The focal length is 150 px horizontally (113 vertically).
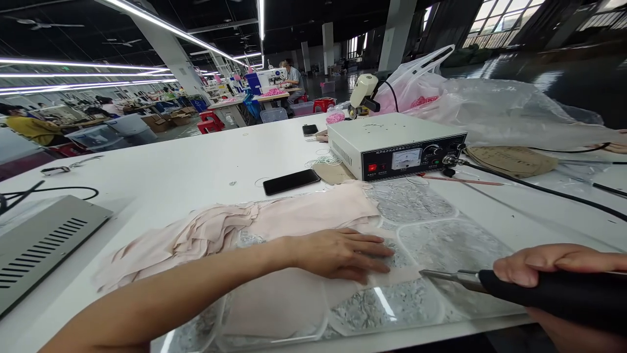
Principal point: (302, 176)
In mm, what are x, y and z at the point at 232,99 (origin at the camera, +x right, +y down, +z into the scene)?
(-1279, -1870, 2804)

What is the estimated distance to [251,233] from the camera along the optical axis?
0.325m

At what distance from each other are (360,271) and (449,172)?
1.332 ft

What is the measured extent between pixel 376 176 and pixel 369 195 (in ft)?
0.232

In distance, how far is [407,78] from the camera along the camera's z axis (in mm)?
661

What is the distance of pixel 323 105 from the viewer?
326.6 cm

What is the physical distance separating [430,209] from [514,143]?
0.415 m

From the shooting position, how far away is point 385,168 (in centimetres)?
38.5

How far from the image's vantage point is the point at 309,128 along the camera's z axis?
33.51 inches

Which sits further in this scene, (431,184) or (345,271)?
(431,184)

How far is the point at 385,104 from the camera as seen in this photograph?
737 mm

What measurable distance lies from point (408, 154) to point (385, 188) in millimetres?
120

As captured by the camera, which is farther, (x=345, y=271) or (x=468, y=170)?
(x=468, y=170)

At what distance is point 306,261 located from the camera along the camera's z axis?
8.02 inches

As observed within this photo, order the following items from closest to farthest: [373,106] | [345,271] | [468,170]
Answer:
[345,271] → [468,170] → [373,106]

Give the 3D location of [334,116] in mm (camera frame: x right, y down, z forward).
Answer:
(178, -440, 846)

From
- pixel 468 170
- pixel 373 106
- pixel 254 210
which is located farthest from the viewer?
pixel 373 106

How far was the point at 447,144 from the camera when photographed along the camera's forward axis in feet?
1.250

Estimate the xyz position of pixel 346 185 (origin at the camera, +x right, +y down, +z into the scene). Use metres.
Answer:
(0.119, 0.029, 0.408)

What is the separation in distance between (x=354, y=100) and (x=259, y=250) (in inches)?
35.73

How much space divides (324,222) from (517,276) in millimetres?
229

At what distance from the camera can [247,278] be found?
0.611 ft

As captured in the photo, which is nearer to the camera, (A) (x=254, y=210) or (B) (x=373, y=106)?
(A) (x=254, y=210)
